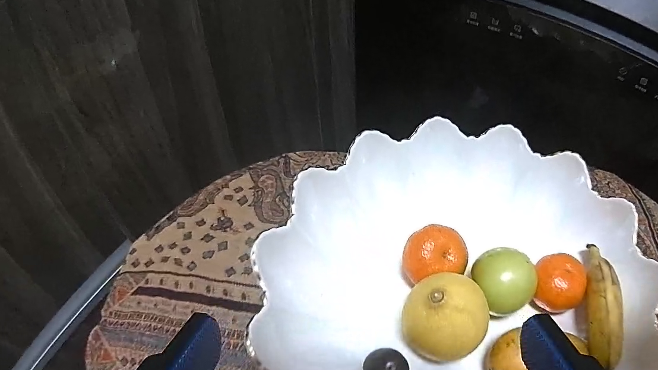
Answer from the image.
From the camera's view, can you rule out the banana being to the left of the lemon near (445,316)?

yes

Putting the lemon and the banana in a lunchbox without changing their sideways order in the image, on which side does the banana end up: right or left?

right

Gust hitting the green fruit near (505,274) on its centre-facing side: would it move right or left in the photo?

right

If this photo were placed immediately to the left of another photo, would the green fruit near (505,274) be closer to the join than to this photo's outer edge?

yes

